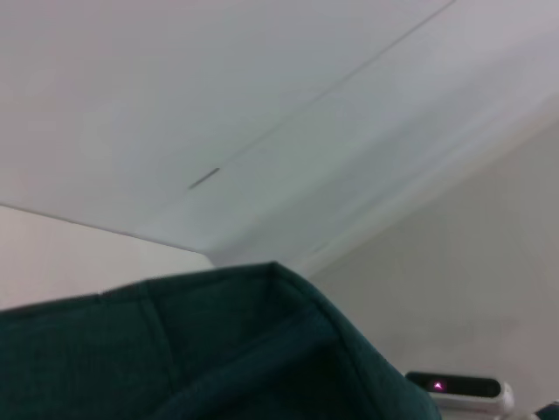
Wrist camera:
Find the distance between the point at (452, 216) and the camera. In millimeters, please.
Roughly 1445 millimeters.
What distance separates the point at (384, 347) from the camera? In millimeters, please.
The camera is 1448 millimeters from the point at (384, 347).
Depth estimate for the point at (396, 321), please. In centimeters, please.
144.7 centimeters from the camera.
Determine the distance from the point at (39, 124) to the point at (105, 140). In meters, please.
I'd say 0.067 meters.
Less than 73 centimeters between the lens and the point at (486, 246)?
no
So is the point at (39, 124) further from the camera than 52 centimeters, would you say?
no
